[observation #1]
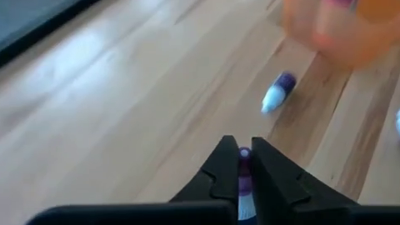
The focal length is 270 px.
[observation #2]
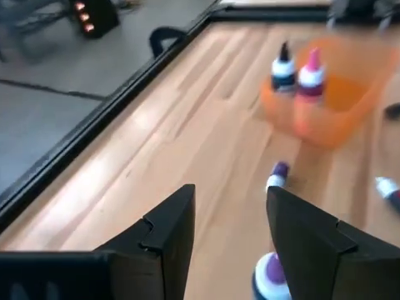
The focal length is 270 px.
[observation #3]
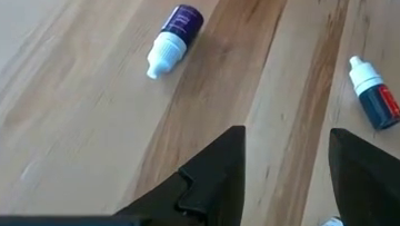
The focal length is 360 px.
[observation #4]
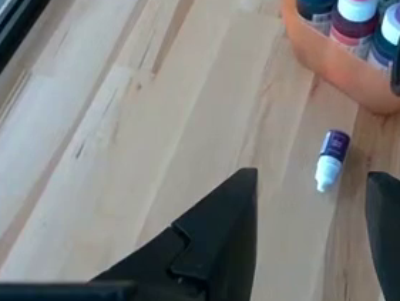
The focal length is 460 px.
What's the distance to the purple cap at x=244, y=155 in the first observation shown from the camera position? Approx. 9.2 cm.
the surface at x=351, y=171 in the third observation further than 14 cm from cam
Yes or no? No.
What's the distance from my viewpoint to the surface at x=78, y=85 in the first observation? Approx. 31.5 cm.
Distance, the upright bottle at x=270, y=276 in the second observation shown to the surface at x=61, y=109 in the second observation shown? Approx. 240.0 cm.
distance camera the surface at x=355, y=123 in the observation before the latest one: Approx. 20.9 cm.
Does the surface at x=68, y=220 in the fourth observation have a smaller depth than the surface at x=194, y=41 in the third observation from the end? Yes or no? Yes.
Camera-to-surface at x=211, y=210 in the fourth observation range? Approx. 8.3 cm.
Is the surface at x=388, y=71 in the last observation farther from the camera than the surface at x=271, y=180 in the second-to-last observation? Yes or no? Yes.
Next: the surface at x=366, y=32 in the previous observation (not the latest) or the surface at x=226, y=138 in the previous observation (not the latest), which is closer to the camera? The surface at x=226, y=138 in the previous observation (not the latest).
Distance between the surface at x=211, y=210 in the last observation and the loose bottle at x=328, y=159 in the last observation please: Approx. 27.4 cm.
